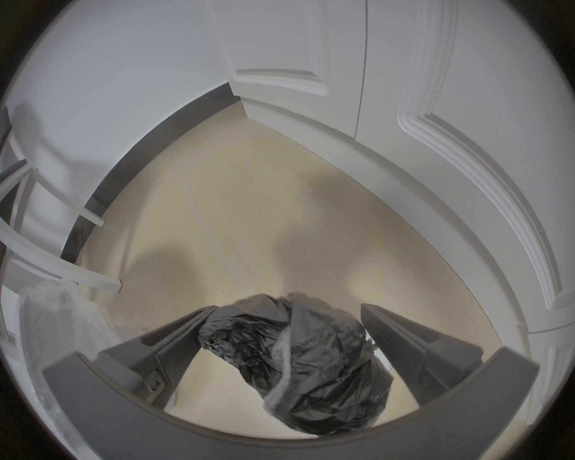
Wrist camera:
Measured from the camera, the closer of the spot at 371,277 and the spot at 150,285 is the spot at 371,277.
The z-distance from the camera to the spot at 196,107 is 444 mm.
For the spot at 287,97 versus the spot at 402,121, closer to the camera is the spot at 402,121.
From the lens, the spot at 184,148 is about 429 mm away.
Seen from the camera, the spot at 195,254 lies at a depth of 249 mm.
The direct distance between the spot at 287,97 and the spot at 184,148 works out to 416 mm.
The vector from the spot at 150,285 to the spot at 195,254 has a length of 131 mm.
